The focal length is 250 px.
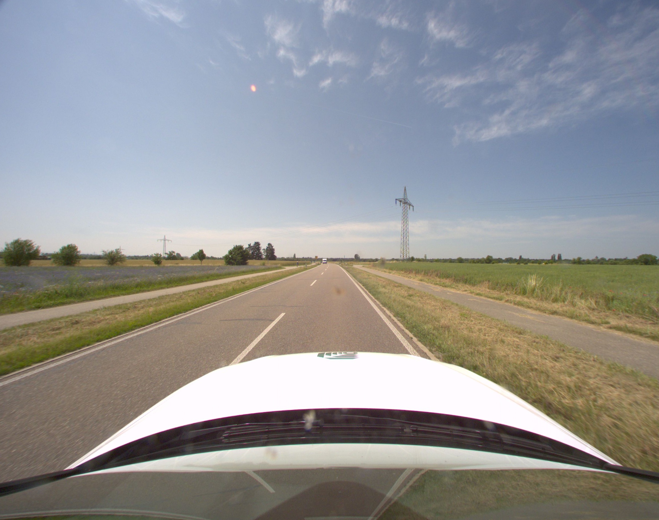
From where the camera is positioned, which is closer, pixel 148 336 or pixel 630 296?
pixel 148 336

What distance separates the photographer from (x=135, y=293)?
13489 millimetres

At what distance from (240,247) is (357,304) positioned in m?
72.3

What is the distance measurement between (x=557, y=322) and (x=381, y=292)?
18.6ft

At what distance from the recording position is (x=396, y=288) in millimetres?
12179

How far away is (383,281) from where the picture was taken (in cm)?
1606

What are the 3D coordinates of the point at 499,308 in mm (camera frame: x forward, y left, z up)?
(8842, -5939, -1771)

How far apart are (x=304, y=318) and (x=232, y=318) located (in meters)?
2.03

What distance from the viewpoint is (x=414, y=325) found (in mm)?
5549

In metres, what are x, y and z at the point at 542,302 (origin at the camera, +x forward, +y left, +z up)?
(9.62, -8.14, -1.68)

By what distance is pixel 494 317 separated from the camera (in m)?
6.83

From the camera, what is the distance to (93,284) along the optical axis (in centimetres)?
1259

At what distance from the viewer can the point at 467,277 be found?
16.9 meters

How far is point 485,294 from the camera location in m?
11.8

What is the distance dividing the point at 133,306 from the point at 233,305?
3442 mm

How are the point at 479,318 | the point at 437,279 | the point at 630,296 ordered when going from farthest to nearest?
the point at 437,279, the point at 630,296, the point at 479,318

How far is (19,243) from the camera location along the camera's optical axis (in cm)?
4899

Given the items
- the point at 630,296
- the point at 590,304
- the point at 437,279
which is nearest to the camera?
the point at 630,296

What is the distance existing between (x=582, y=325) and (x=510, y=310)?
2.00 m

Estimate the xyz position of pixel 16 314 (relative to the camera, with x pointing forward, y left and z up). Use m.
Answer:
(8.23, 10.62, -1.86)

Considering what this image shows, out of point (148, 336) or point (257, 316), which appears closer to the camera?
point (148, 336)

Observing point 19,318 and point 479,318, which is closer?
point 479,318

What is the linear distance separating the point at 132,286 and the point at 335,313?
14.2 metres
